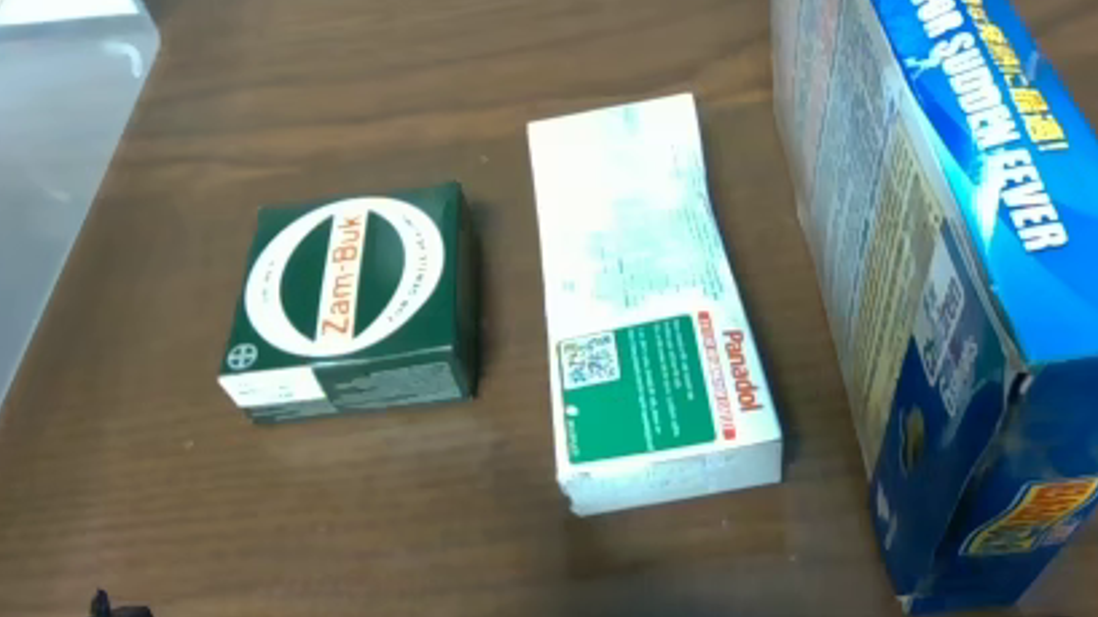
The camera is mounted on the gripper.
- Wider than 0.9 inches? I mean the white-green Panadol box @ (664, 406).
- yep
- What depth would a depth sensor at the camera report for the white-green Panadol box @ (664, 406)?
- 7.9 inches
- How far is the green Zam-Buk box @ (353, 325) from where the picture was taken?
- 8.9 inches
